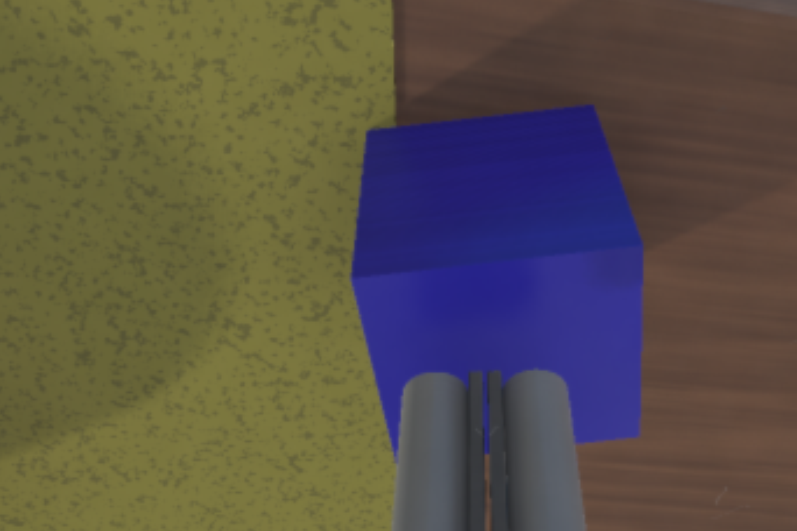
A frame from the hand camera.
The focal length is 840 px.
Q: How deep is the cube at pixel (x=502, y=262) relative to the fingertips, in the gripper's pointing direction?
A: Approx. 1.3 cm.
